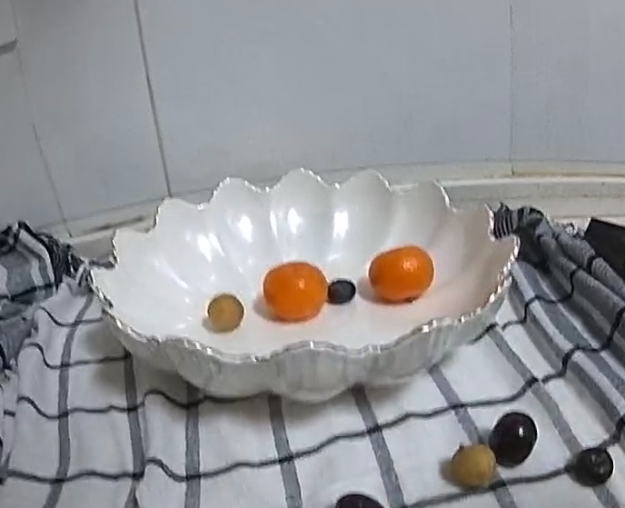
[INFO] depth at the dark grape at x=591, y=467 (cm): 24.8
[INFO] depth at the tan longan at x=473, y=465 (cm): 25.0
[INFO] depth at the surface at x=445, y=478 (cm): 26.3
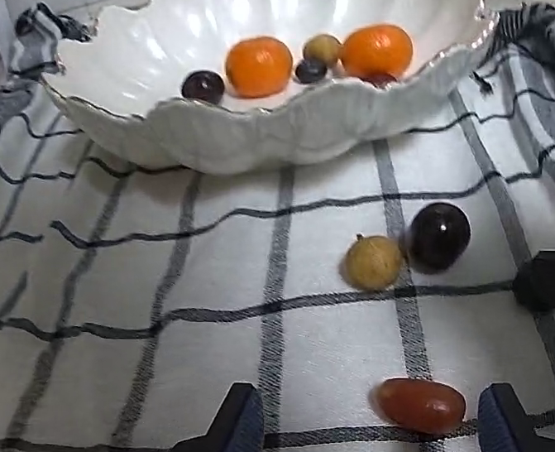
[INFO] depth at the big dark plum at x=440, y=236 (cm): 19.7
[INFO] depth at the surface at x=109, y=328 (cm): 21.2
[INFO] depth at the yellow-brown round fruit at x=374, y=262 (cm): 19.5
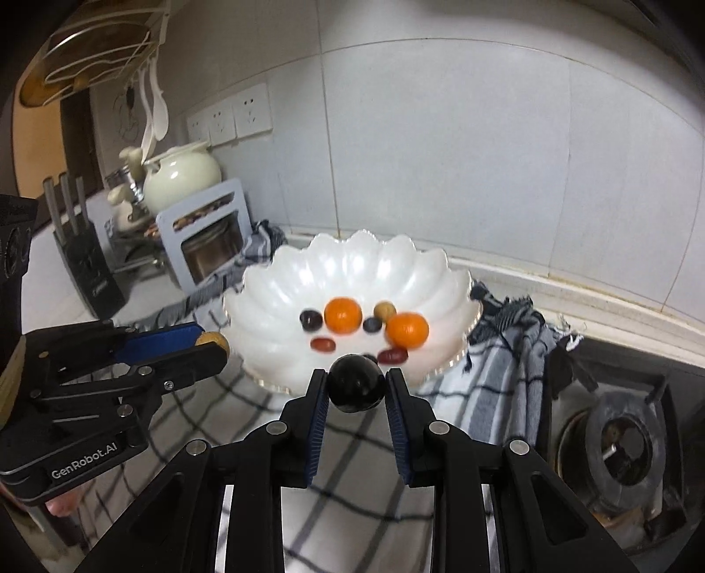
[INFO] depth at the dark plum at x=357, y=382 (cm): 11.0
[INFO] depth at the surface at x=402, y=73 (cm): 25.0
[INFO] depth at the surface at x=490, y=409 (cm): 22.1
